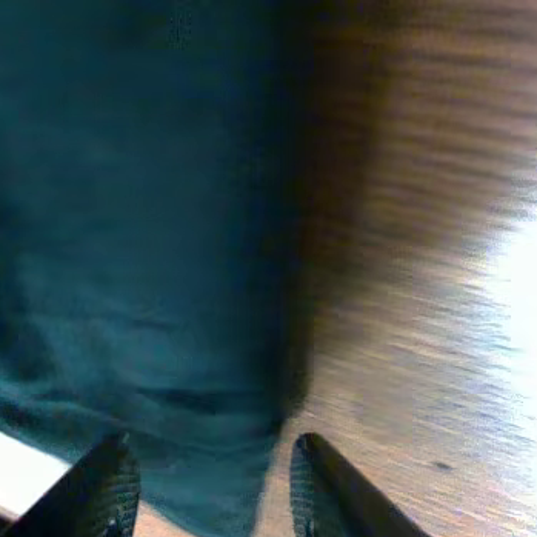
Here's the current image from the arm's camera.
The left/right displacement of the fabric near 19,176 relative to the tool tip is 3.1 centimeters to the left.
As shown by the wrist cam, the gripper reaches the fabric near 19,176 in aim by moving up.
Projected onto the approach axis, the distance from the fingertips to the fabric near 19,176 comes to 0.8 centimeters.
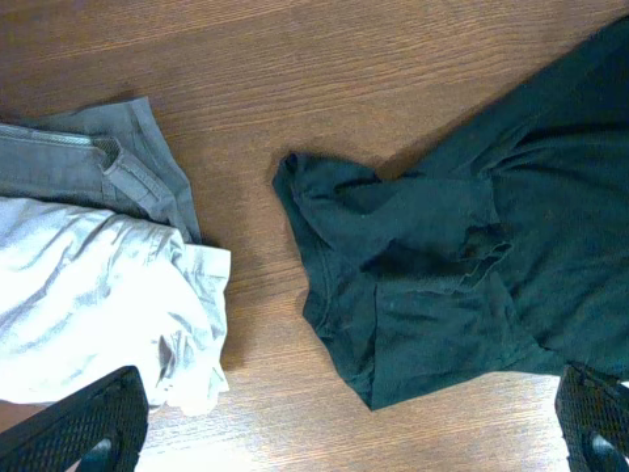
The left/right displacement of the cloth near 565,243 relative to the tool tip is 19.9 centimeters to the right.
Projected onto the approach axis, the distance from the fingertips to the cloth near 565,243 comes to 28.7 centimeters.
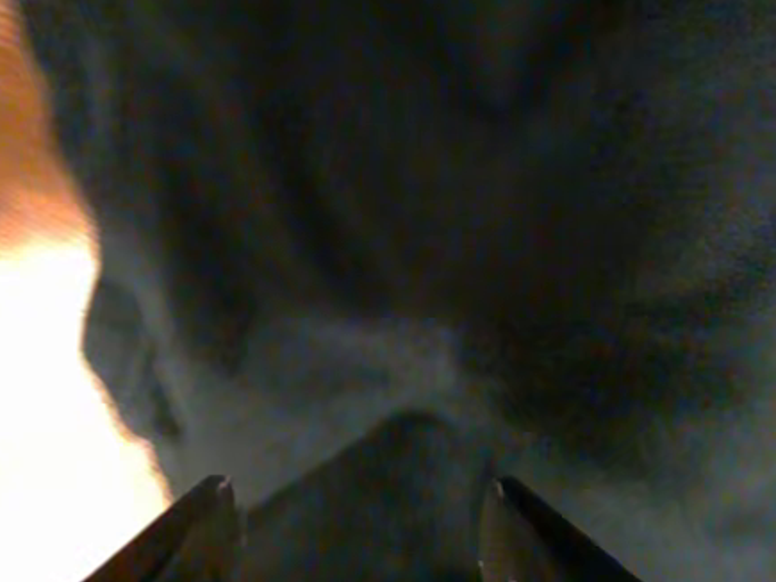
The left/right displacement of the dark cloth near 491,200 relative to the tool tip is 2.7 centimeters to the right.
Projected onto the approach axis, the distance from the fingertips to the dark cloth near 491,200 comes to 4.4 centimeters.
